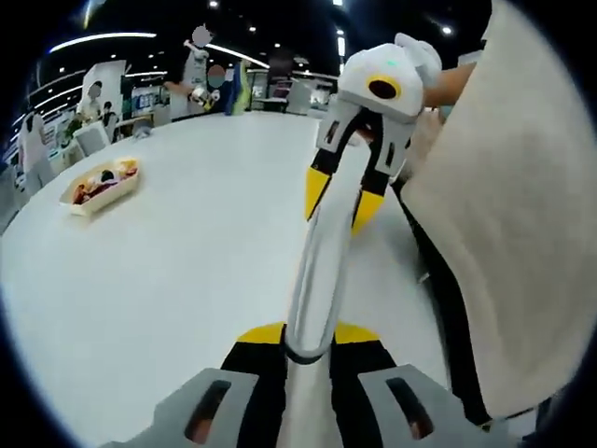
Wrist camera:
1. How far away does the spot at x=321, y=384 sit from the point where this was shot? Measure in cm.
11.6
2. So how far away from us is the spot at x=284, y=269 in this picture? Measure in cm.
21.5
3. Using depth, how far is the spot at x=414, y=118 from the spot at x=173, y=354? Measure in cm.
27.7
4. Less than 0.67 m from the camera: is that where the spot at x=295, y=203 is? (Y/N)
Y
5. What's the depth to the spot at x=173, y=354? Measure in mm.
107
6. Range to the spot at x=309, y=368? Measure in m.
0.127
